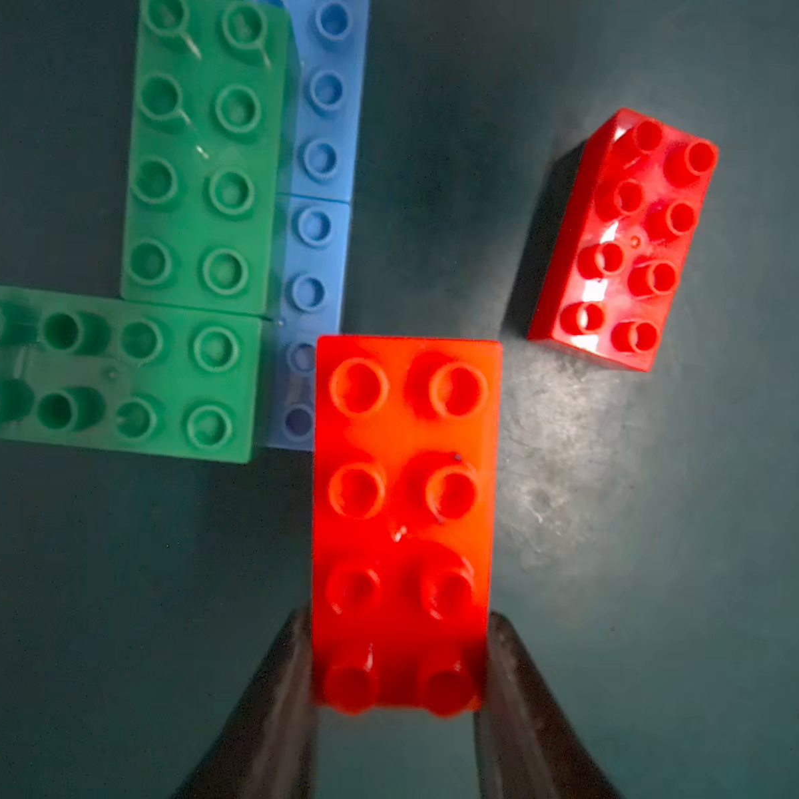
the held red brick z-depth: 0.076 m.
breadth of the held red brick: 0.031 m.
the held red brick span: 0.059 m.
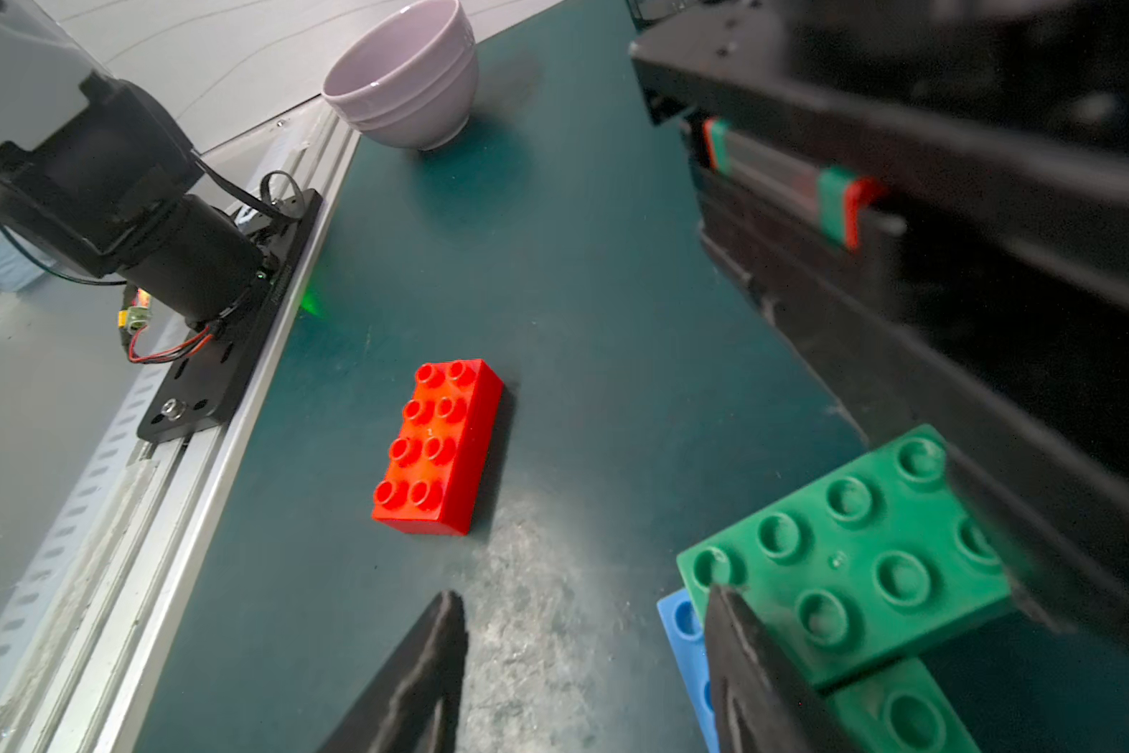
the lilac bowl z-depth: 0.317 m.
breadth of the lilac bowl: 0.106 m.
